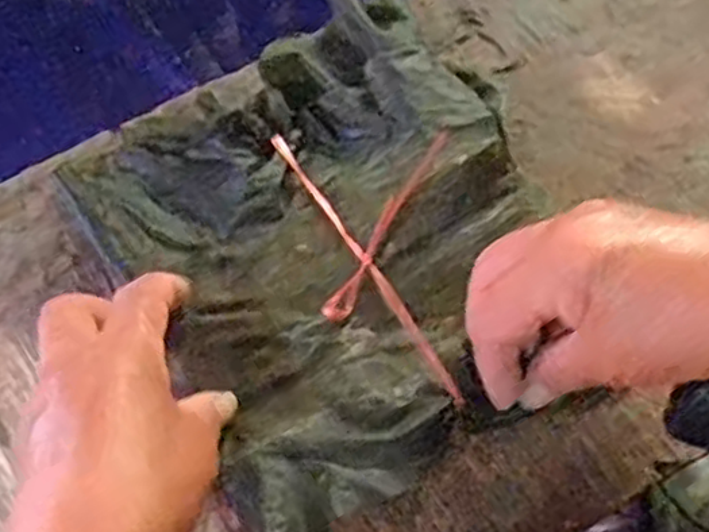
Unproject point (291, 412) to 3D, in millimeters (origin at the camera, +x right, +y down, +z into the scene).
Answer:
(-27, 63, 355)

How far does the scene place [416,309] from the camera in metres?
0.382

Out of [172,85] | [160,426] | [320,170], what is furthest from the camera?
[172,85]

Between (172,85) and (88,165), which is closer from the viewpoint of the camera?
(88,165)

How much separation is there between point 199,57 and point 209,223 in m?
0.653

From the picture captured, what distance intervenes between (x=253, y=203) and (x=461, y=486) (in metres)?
0.163

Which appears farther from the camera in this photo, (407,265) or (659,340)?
(407,265)

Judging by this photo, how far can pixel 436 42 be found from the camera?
1.567ft

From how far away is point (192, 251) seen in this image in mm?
389

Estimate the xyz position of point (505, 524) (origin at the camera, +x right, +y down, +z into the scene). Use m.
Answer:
(0.064, 0.110, 0.349)

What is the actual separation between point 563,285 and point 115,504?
0.173 meters

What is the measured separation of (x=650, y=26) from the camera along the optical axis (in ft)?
1.567

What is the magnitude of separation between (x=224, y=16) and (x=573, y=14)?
642mm

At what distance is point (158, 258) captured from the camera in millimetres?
385

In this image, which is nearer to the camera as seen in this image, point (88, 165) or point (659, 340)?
point (659, 340)

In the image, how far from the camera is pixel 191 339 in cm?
37.0

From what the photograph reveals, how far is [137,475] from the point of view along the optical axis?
10.61 inches

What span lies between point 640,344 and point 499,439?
3.69 inches

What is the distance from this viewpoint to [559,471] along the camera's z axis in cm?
35.9

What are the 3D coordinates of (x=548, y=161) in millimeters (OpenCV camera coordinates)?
(100, -53, 437)

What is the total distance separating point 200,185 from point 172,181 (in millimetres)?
14

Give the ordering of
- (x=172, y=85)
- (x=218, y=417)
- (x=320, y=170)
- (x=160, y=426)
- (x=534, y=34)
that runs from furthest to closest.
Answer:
1. (x=172, y=85)
2. (x=534, y=34)
3. (x=320, y=170)
4. (x=218, y=417)
5. (x=160, y=426)

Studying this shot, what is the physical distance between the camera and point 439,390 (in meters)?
0.357
